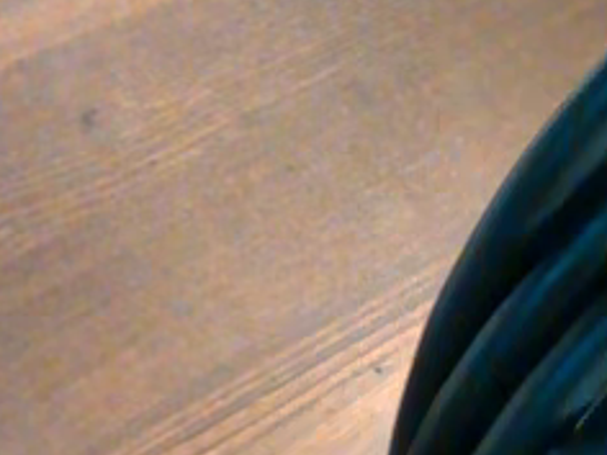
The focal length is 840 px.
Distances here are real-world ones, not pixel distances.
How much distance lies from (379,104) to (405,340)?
0.544ft

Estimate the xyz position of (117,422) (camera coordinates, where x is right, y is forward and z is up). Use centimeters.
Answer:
(-10.3, 48.7, -11.1)

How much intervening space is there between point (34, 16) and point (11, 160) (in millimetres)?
98

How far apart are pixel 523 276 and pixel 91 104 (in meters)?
0.498

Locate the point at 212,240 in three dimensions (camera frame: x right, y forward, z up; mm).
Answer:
(-54, 531, -9)

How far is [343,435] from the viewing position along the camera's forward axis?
50.2 cm

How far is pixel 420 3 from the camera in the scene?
0.615 metres

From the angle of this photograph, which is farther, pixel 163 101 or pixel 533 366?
pixel 163 101

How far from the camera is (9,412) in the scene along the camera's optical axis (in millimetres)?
481

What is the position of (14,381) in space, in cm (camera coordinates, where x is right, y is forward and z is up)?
(-15.7, 48.8, -8.6)

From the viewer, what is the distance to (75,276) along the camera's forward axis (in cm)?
51.2

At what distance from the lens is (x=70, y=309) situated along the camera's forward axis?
1.656ft

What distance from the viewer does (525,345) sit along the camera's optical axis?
0.079 m

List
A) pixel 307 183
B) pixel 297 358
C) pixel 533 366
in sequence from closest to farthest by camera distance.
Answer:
pixel 533 366
pixel 297 358
pixel 307 183

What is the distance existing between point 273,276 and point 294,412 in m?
0.086

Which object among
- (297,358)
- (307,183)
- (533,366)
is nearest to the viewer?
(533,366)

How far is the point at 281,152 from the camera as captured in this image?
1.829 feet

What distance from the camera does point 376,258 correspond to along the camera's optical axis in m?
0.543

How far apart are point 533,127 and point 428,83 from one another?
83 mm

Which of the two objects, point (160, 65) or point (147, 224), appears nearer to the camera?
point (147, 224)

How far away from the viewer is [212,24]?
22.88 inches

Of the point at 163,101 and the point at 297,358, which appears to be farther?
the point at 163,101

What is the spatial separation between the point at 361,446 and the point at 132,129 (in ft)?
0.792
